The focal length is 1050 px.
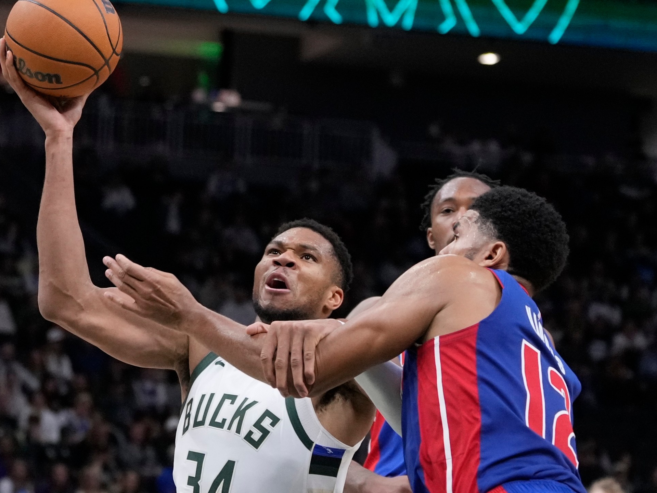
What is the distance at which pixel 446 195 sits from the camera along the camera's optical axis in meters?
4.44

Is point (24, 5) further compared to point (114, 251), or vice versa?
point (114, 251)

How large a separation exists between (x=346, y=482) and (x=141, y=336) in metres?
0.90

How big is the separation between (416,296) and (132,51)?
1902 centimetres

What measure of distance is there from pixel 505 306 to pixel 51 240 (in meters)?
1.57

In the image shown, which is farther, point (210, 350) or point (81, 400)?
point (81, 400)

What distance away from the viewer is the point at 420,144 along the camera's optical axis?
17.9 meters

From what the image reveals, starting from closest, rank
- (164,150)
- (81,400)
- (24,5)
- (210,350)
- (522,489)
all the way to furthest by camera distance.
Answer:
(522,489)
(210,350)
(24,5)
(81,400)
(164,150)

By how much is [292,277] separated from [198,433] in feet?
2.25

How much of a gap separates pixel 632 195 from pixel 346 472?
49.2 ft

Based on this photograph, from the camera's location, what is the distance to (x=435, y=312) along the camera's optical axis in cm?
278

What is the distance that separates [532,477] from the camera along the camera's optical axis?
104 inches

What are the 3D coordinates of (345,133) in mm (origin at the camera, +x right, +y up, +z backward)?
(280, 1832, -17143)

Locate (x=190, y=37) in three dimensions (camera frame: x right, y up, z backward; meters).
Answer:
(-2.54, 3.83, -19.24)

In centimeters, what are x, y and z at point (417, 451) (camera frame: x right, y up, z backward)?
(23, -54, -278)

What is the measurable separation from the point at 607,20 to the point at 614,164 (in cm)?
530

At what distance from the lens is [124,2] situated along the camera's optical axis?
11.9 metres

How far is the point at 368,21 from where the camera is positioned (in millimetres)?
12279

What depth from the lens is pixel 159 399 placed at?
11.7 m

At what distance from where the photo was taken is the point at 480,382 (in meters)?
2.71

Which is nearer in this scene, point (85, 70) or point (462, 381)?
point (462, 381)

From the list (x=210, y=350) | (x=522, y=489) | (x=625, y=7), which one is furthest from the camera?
(x=625, y=7)

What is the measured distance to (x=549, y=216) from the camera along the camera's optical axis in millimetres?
3095
